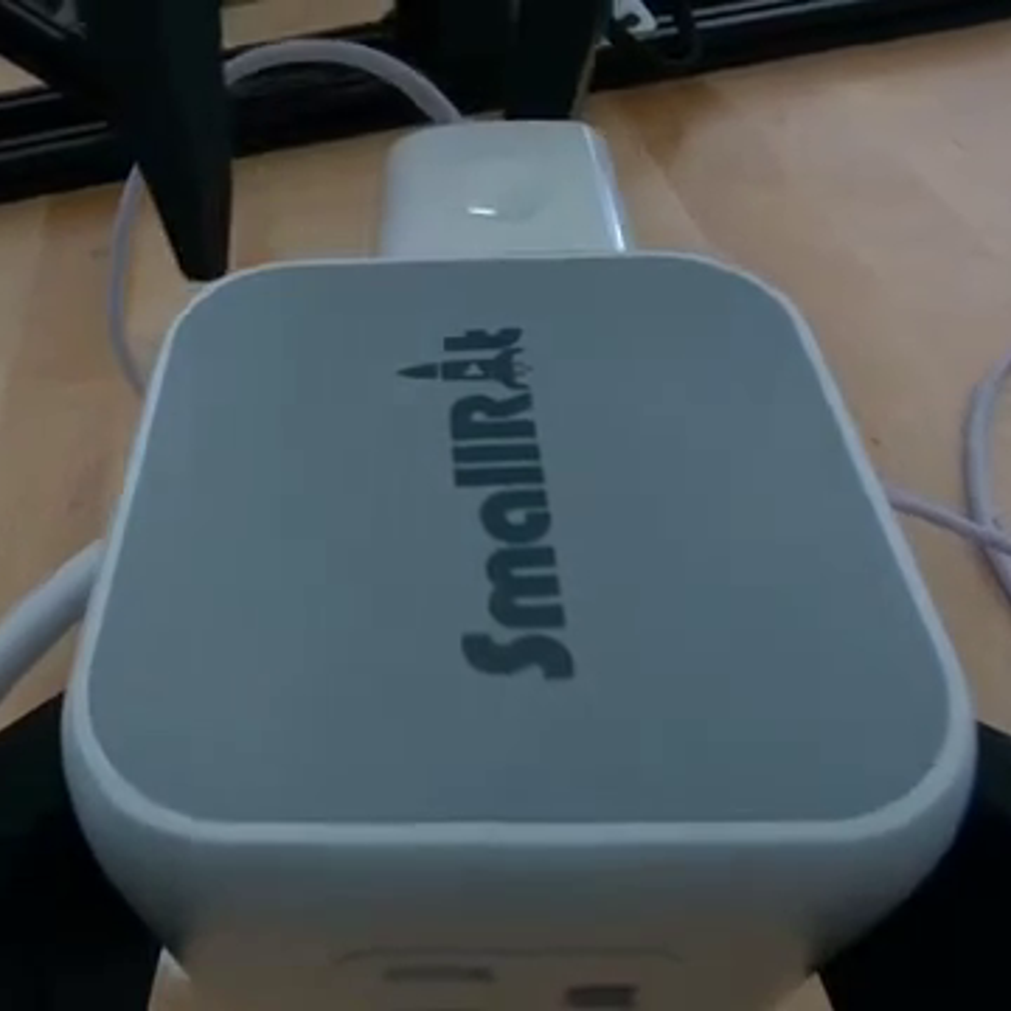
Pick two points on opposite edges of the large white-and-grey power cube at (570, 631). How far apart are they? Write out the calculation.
Real size ≈ 5.8 cm
Edges: (85, 631), (942, 631)
Size in pixels = 942 − 85 = 857 px
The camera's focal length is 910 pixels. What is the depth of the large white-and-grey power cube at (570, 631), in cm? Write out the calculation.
Distance = focal length × real size / size in pixels = 910 × 5.8 / 857 = 6.2 cm
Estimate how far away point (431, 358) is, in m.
0.078
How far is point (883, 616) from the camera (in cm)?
6.0
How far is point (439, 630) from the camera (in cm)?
6.1
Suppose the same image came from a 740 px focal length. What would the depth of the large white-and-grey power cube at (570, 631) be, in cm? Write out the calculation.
Distance = focal length × real size / size in pixels = 740 × 5.8 / 857 = 5.0 cm
